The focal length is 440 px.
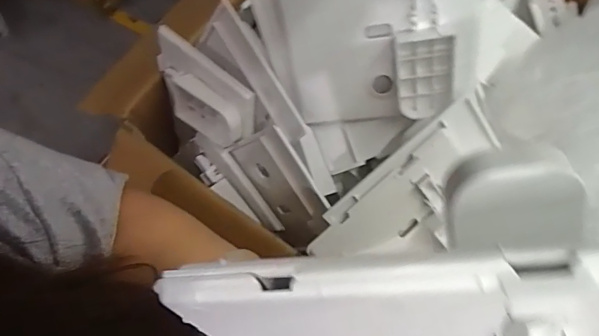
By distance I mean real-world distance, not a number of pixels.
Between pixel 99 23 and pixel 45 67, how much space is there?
26.1cm

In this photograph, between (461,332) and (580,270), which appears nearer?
(580,270)

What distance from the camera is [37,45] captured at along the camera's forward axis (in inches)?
61.98

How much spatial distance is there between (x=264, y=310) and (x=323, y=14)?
0.287 meters

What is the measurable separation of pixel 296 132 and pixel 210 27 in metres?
0.131

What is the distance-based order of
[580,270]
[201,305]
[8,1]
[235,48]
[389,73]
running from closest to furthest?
[580,270] → [201,305] → [389,73] → [235,48] → [8,1]

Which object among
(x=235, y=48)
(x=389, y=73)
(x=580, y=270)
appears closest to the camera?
(x=580, y=270)

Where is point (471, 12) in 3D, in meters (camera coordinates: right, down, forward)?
(0.133, -0.121, 0.347)

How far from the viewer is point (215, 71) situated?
0.417 meters

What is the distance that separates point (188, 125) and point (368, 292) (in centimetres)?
37.9

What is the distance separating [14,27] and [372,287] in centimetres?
180.9

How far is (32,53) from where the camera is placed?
1.579m

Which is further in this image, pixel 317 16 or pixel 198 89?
pixel 198 89

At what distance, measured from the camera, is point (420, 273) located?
116 mm

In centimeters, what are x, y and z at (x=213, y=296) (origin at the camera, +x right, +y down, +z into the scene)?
(-2.6, 3.9, 13.3)

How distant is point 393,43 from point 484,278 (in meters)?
0.287

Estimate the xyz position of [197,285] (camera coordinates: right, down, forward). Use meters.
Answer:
(-0.031, 0.036, 0.134)

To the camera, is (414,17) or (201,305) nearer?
(201,305)

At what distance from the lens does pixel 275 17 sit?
1.233 ft

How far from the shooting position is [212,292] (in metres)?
0.133

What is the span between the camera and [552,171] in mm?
140

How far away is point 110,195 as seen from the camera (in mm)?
329

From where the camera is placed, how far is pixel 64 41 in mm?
1571
